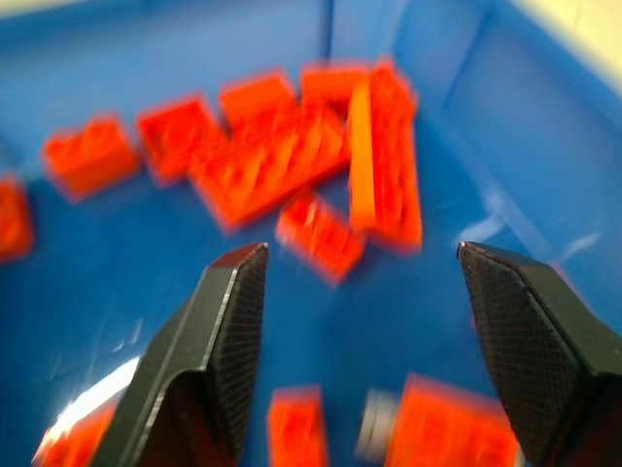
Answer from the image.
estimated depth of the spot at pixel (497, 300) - 8.1 centimeters
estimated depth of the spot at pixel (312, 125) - 16.7 centimeters
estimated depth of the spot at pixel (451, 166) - 17.7 centimeters
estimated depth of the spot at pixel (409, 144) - 16.8 centimeters
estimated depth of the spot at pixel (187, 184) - 16.6 centimeters
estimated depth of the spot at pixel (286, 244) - 15.4 centimeters
